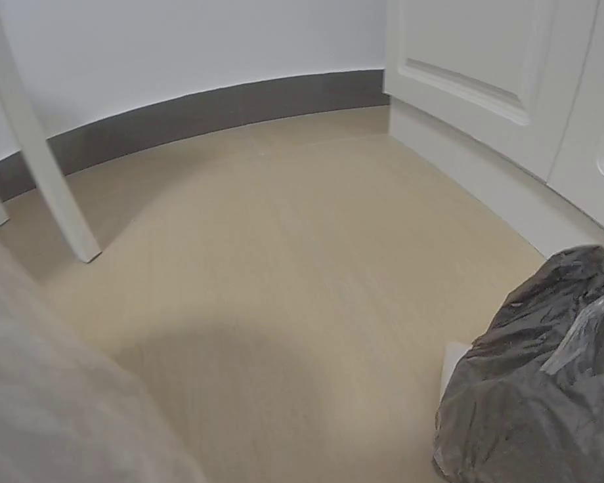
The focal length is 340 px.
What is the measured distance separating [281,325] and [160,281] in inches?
6.41

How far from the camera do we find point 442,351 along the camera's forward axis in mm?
272

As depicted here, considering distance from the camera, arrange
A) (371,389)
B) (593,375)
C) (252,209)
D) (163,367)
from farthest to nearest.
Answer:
1. (252,209)
2. (163,367)
3. (371,389)
4. (593,375)

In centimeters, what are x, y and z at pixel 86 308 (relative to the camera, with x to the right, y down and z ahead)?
(-25.1, 6.6, 35.4)

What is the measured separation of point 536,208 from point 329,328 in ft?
0.98

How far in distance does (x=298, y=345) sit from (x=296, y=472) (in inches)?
4.43

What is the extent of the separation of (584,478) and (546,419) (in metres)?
0.03

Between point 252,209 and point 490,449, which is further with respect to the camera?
point 252,209

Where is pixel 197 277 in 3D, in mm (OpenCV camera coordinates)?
(-117, 37, 377)

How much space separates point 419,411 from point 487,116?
374 millimetres

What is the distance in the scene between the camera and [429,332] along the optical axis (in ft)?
0.95

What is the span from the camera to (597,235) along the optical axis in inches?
11.21

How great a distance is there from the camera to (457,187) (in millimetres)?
512

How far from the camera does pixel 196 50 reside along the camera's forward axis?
688 mm

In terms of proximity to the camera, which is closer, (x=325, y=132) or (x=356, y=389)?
(x=356, y=389)

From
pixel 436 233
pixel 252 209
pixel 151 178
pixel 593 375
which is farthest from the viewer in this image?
pixel 151 178

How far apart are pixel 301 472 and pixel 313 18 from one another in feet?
2.75

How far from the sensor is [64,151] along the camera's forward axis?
0.69 m

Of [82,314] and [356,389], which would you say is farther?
[82,314]

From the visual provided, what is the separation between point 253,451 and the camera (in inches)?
8.42

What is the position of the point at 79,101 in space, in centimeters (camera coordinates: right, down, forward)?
(-46.8, -31.8, 65.4)

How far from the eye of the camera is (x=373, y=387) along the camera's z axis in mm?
249

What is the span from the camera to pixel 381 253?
0.39 metres
